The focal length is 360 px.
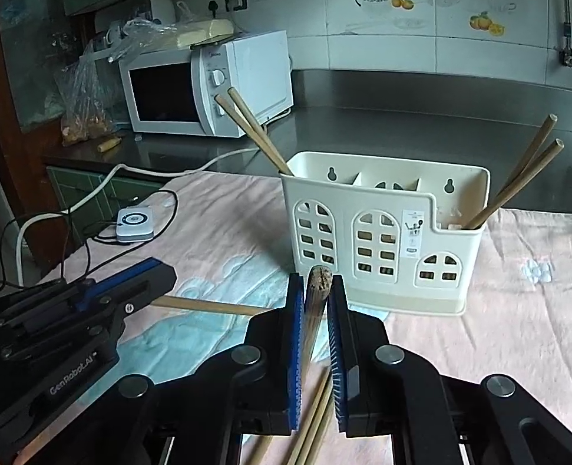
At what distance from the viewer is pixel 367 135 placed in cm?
83.7

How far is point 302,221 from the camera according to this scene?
0.360m

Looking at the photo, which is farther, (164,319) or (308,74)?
(308,74)

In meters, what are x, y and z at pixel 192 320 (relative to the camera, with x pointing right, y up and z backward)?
(-0.104, -0.099, -0.388)

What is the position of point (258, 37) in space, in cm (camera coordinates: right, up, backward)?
(-7.8, 49.9, -83.8)

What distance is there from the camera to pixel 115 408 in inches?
2.58

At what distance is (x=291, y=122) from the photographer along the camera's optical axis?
0.988 meters

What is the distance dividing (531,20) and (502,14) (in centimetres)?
8.8

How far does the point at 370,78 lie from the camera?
3.213 feet

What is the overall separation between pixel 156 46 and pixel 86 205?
564 millimetres

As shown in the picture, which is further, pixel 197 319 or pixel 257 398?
pixel 197 319

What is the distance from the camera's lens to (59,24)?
1090 millimetres

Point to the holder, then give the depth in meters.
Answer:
[384,230], 0.316 meters

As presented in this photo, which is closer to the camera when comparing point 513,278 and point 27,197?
point 513,278

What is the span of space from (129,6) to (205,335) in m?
1.203

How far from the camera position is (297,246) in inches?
15.11

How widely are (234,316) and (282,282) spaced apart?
0.246 feet

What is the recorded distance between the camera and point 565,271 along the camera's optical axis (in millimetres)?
354
